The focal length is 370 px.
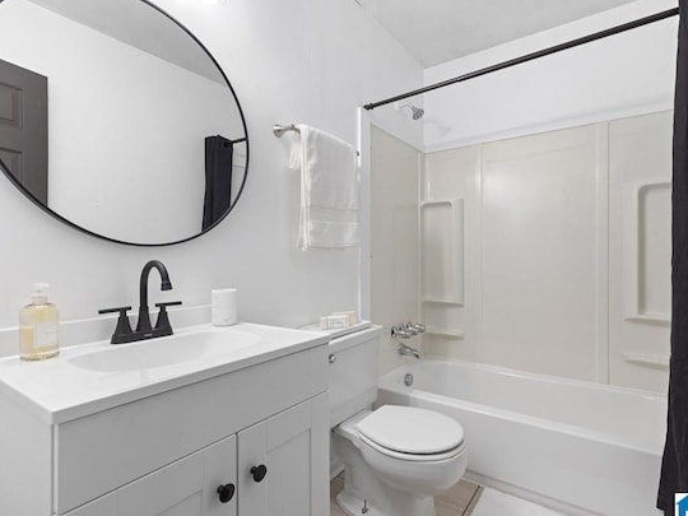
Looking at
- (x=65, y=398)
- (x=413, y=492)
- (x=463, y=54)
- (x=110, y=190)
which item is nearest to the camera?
(x=65, y=398)

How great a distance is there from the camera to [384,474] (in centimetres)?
134

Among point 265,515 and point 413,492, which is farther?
point 413,492

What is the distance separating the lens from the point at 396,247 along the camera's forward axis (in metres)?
2.40

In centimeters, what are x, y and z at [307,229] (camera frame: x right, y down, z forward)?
(-15, -12, 158)

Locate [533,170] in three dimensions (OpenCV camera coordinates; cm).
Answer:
(120, -56, 226)

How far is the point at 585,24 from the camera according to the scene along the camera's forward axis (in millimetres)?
2122

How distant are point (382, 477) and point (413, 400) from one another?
1.80ft

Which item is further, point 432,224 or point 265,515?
point 432,224

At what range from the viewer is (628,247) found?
194cm

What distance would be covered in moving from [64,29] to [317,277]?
121cm

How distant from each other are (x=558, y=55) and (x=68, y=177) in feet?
8.42

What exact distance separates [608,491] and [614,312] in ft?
3.19

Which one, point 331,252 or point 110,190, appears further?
point 331,252

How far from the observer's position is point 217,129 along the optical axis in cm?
134

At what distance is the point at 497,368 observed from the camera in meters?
2.35

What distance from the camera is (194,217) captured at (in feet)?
4.16

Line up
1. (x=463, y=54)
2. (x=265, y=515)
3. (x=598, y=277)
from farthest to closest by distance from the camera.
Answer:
1. (x=463, y=54)
2. (x=598, y=277)
3. (x=265, y=515)

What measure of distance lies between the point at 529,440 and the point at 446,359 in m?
0.99

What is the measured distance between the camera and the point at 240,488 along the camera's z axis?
859 mm

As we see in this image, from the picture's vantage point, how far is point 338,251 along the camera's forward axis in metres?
1.91

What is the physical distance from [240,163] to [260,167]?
11cm

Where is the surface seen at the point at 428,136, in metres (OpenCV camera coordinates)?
(0.63, -0.89, 2.68)
